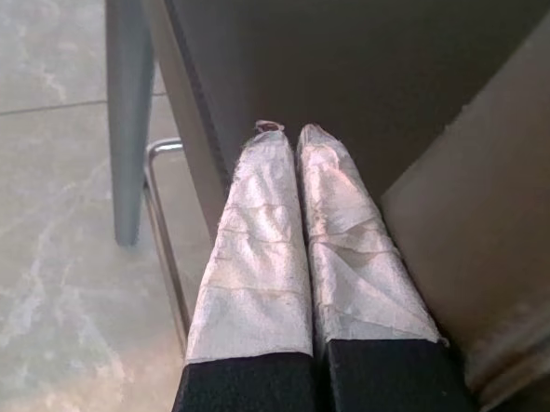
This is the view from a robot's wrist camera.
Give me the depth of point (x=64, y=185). 33.3 inches
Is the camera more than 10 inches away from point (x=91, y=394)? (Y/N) Y
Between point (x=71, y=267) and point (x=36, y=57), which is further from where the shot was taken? point (x=36, y=57)
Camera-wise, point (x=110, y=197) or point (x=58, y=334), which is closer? point (x=58, y=334)
